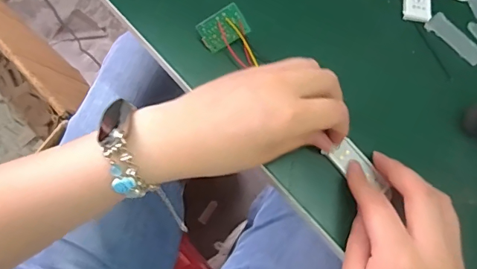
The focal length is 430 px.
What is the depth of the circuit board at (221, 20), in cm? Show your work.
Edges: (201, 42), (243, 15)
Actual size ≈ 3.9 cm
Size in pixels = √((243 - 201)² + (42 - 15)²) = 50 px
Depth = focal length × actual size / size in pixels = 430 × 3.9 / 50 = 33.5 cm
